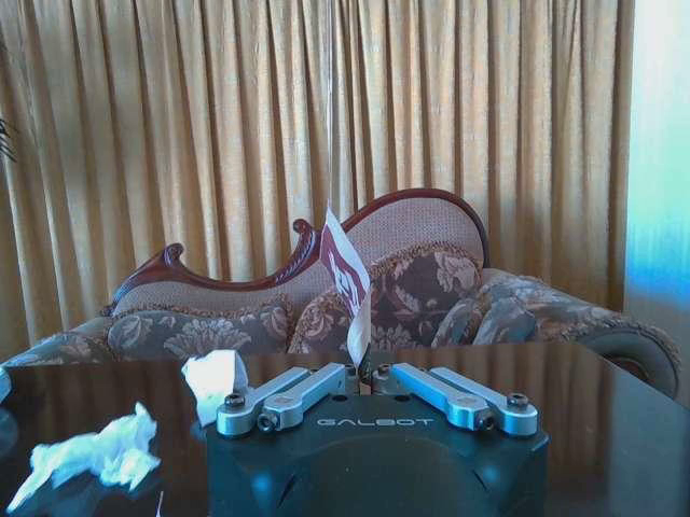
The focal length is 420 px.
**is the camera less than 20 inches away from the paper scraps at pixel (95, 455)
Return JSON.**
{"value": true}

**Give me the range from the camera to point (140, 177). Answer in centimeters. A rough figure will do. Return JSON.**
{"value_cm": 234}

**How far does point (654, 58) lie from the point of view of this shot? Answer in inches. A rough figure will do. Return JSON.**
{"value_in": 71}

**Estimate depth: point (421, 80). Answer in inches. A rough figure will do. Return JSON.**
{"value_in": 91}

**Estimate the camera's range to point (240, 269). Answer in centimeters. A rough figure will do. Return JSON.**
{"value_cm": 239}

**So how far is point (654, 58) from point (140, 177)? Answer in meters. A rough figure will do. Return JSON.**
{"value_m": 2.55}

